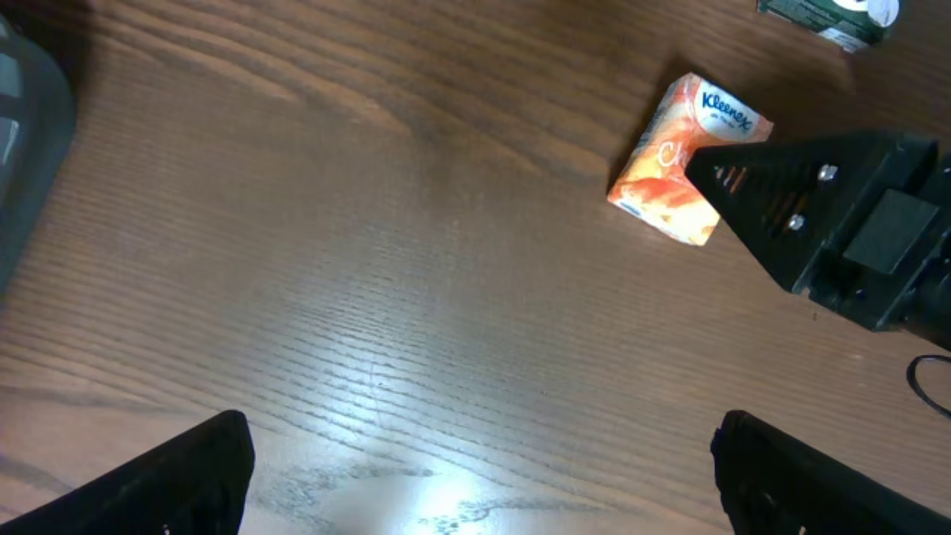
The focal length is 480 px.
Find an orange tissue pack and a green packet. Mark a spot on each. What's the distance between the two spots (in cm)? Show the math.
Orange tissue pack: at (702, 118), depth ≈ 24.0 cm
Green packet: at (853, 23), depth ≈ 24.8 cm
Gap across the image ≈ 9.9 cm
Depth gap = 24.8 − 24.0 = 0.8 cm
Straight-line distance = √(gap across the image² + depth gap²) = √(9.9² + 0.8²) = 9.9 cm
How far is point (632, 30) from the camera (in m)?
0.264
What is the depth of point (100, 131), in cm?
24.7
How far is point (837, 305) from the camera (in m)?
0.185
